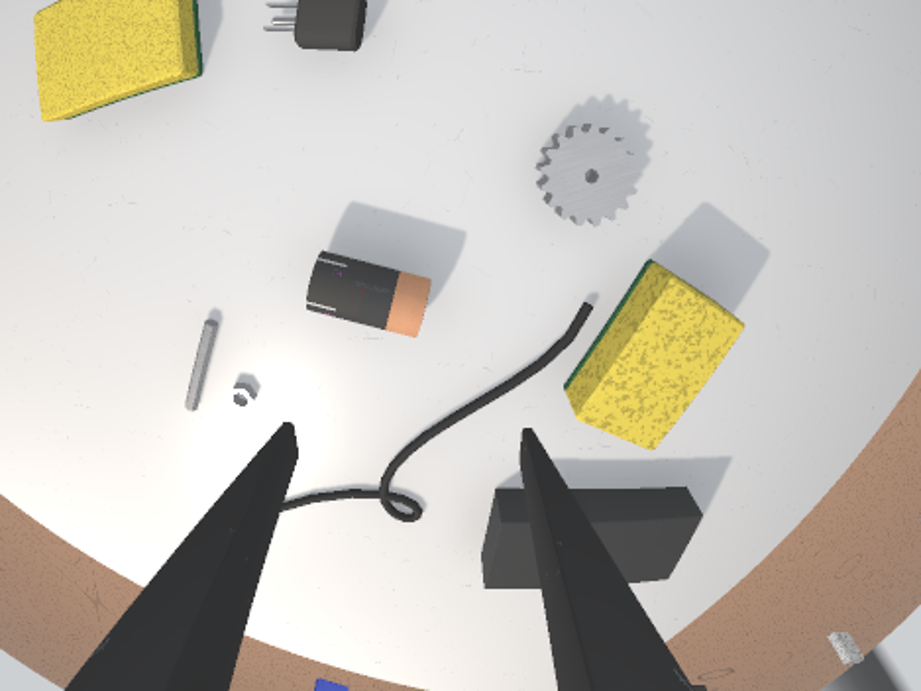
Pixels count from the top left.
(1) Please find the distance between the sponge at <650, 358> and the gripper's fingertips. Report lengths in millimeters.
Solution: approximately 177 millimeters
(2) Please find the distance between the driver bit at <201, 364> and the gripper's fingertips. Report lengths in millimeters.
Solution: approximately 216 millimeters
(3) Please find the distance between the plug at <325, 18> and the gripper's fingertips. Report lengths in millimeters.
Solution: approximately 193 millimeters
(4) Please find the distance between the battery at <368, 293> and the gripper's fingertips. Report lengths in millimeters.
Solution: approximately 129 millimeters
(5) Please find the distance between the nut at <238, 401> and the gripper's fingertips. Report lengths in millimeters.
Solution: approximately 216 millimeters
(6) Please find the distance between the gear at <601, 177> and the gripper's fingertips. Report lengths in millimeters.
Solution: approximately 178 millimeters
